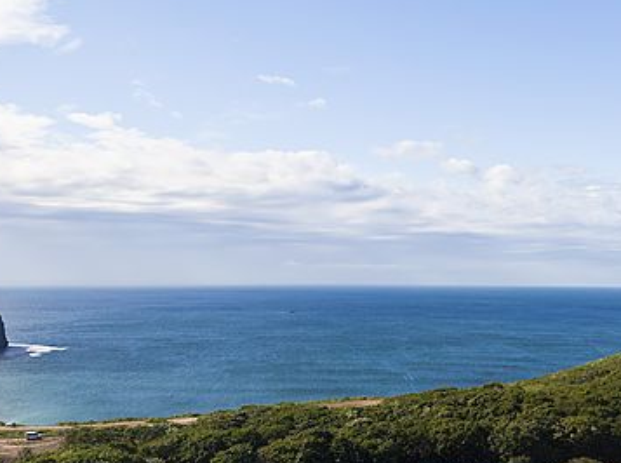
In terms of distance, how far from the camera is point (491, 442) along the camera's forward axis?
5107 cm

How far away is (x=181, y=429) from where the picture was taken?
6636 centimetres

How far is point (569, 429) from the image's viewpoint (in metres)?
49.3

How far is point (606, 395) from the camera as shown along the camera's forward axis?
56.8 metres

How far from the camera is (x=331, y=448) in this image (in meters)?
50.9

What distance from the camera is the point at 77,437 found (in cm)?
7222

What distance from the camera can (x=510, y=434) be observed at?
5004cm

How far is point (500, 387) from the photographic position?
67550 millimetres

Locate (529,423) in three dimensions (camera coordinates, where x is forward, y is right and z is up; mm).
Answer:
(50515, 15442, -13380)

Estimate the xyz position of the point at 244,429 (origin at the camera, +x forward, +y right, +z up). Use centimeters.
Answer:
(5881, -500, -1559)

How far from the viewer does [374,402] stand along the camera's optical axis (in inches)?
3067
